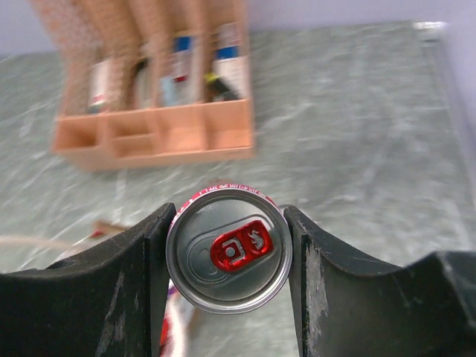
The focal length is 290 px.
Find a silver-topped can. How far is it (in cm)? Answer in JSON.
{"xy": [228, 249], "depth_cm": 12.2}
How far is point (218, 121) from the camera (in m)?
0.519
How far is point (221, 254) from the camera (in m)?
0.123
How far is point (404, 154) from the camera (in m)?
0.504
